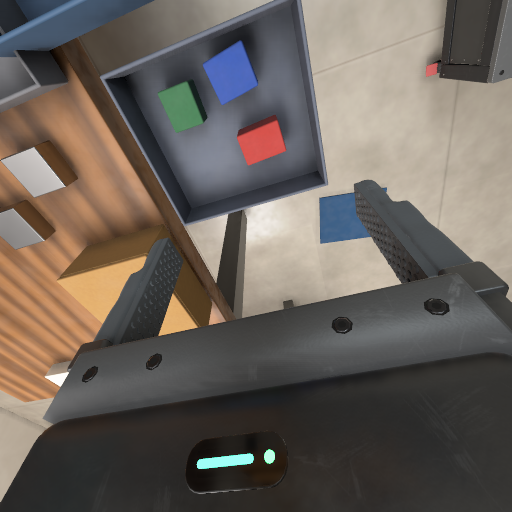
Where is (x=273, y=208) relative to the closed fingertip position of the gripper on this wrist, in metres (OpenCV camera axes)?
(0.081, -0.207, 1.065)

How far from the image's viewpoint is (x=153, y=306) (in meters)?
0.125

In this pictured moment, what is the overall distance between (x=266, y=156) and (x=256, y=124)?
39mm

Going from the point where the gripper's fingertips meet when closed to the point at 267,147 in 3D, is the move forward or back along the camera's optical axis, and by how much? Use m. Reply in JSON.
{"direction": "forward", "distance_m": 0.148}

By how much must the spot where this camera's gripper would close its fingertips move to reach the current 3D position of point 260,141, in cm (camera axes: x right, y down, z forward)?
(0.3, -11.5, 14.4)

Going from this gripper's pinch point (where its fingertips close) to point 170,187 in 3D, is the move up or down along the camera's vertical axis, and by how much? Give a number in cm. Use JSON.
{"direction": "up", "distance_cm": 7.2}

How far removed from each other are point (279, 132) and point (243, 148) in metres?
0.045

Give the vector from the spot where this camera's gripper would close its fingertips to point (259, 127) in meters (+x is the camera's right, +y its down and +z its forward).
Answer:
(0.002, -0.127, 0.136)

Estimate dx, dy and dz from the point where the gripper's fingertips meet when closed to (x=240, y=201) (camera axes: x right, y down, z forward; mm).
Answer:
(-24, -57, 201)

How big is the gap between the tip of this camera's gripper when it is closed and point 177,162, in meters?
0.247

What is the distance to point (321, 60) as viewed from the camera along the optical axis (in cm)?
87.7

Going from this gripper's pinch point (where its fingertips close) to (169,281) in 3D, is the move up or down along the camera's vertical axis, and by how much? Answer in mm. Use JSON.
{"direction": "down", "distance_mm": 32}

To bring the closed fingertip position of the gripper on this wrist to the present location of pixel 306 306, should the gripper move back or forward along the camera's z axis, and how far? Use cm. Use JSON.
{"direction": "back", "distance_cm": 8.5}

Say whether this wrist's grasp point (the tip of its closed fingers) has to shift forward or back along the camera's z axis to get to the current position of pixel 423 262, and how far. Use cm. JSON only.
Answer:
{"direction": "back", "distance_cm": 7.0}

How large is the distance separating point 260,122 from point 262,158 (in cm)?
4.2

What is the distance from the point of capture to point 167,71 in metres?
0.286

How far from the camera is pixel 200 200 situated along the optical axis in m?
0.382

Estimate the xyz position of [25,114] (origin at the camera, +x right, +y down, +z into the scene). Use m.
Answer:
(-0.287, -0.176, 0.320)

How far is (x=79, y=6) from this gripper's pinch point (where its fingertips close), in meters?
0.234

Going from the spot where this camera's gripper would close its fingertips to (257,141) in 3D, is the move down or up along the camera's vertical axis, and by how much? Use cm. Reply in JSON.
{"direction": "up", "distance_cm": 11.5}
